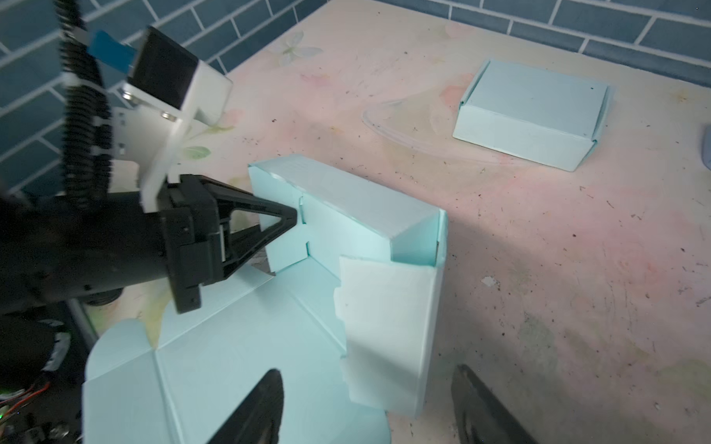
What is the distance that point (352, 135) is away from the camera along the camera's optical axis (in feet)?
1.306

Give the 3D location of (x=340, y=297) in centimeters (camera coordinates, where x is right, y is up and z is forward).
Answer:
(-0.6, -3.2, 12.0)

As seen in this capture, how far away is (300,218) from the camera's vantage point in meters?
0.250

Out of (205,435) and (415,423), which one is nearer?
(205,435)

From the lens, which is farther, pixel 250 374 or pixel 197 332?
pixel 197 332

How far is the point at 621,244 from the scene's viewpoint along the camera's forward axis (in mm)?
262

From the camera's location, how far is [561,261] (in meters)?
0.263

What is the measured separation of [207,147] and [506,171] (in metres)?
0.442

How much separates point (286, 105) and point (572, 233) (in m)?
0.440

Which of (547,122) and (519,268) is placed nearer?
(519,268)

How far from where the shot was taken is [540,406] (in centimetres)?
20.8

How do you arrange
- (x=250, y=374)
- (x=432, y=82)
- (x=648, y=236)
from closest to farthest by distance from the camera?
(x=250, y=374) < (x=648, y=236) < (x=432, y=82)

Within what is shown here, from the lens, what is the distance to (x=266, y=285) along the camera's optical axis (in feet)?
0.786

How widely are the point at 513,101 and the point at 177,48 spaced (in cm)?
34.6

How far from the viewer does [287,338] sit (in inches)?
7.75

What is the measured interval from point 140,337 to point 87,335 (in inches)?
6.90

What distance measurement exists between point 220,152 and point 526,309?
0.452m

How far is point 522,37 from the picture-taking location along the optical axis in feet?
1.601

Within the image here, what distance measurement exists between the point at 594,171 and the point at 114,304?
58.7cm

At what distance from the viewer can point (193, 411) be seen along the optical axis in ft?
0.536

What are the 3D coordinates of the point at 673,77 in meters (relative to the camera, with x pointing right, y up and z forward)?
(0.477, 0.205, 0.386)

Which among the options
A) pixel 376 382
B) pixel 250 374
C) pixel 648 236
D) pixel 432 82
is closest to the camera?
pixel 376 382

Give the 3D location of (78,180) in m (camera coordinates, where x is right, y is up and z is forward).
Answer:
(-0.142, 0.020, 0.141)
